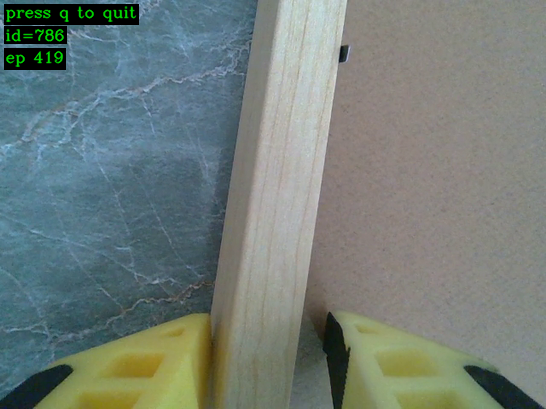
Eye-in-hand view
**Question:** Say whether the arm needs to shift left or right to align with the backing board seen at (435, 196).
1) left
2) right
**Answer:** 2

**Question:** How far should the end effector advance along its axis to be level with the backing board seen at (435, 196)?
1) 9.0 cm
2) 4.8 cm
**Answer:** 2

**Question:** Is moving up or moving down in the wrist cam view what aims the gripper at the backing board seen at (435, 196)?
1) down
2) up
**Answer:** 2

